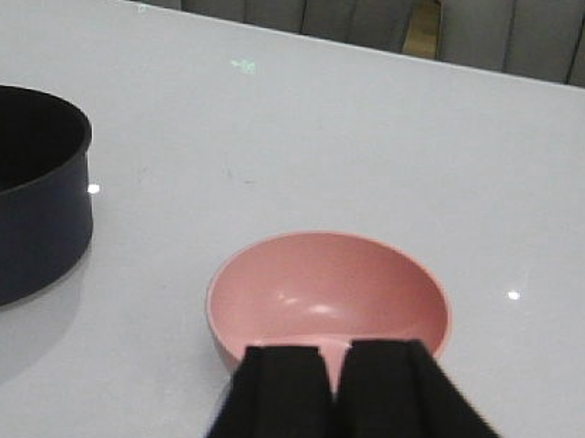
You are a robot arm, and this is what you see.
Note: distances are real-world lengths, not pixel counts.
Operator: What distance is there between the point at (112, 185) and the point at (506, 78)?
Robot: The point at (112, 185) and the point at (506, 78) are 0.52 metres apart.
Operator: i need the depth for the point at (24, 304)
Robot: Relative to the camera, the point at (24, 304) sits at a depth of 0.46 metres.
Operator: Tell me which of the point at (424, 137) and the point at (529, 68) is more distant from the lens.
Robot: Between the point at (424, 137) and the point at (529, 68), the one lying at greater depth is the point at (529, 68).
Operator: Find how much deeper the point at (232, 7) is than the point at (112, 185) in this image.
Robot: In this image, the point at (232, 7) is behind the point at (112, 185) by roughly 0.80 metres.
